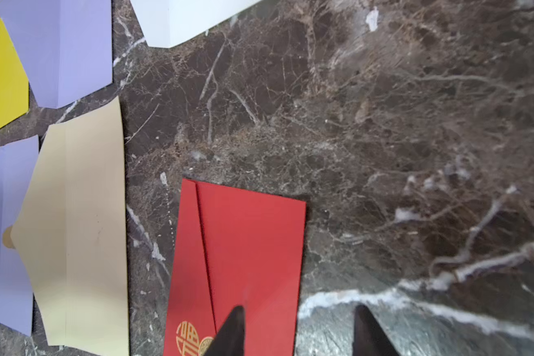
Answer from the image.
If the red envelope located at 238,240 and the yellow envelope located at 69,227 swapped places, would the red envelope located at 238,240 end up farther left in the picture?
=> Yes.
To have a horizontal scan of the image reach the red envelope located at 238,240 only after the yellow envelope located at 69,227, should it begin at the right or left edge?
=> Left.
